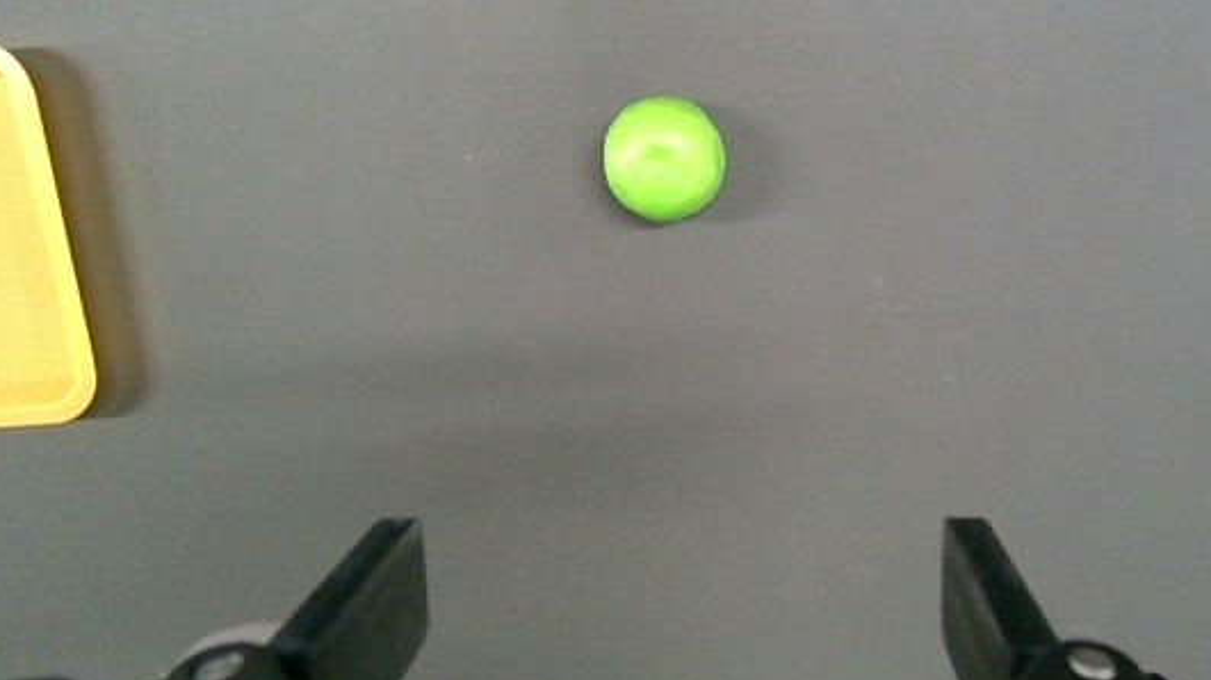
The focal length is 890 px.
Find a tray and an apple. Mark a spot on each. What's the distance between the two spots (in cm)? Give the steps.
Tray: pixel (30, 268), depth ≈ 62.2 cm
Apple: pixel (664, 163), depth ≈ 52.9 cm
Gap across the image ≈ 46.3 cm
Depth gap = 62.2 − 52.9 = 9.3 cm
Distance = √(gap across the image² + depth gap²) = √(46.3² + 9.3²) = 47.2 cm
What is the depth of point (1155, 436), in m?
0.628
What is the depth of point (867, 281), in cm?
61.2
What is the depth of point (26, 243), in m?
0.619
